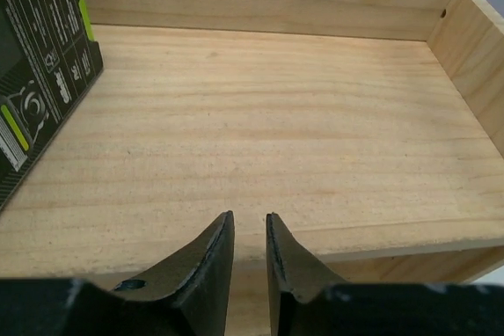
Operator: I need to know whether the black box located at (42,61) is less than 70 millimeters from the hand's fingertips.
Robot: No.
